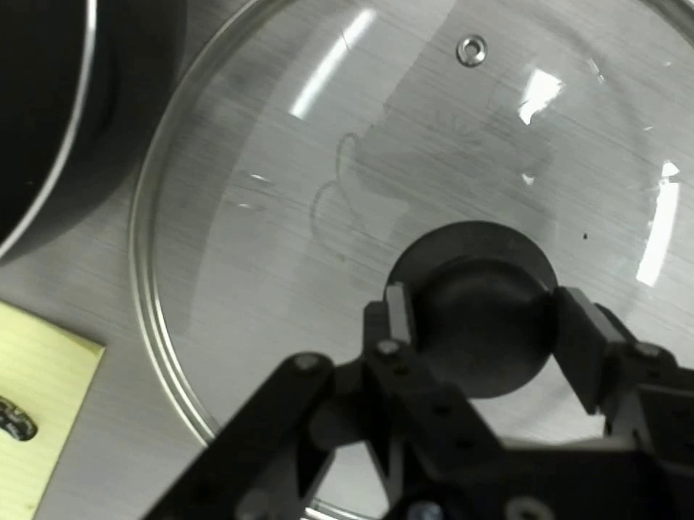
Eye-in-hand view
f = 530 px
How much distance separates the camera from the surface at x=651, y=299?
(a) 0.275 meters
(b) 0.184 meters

a

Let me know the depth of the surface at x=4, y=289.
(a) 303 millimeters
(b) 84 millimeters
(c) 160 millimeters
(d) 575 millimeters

a

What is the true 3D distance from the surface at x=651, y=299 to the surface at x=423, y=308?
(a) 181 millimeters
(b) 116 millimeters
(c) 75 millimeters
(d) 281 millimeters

a

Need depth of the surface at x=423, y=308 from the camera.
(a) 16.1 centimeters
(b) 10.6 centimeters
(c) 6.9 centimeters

a

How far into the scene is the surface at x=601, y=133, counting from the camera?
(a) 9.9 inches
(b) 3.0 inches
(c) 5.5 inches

a

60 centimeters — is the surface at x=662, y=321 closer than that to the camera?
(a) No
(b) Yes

b

